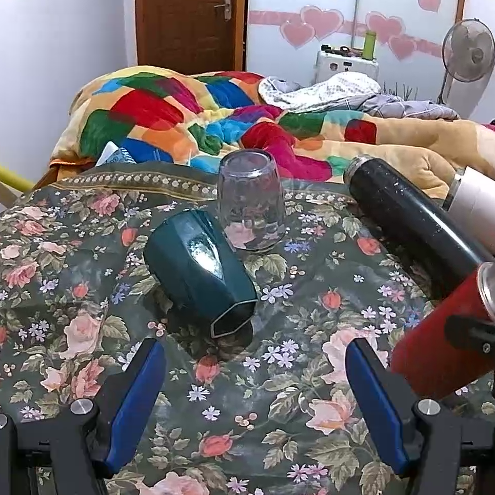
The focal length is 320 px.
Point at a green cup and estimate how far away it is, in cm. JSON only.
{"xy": [199, 271], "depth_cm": 21.5}
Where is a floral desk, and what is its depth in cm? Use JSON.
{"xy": [204, 446], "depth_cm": 17.8}
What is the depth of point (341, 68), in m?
1.474
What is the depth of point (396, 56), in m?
1.613
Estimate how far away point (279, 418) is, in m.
0.194
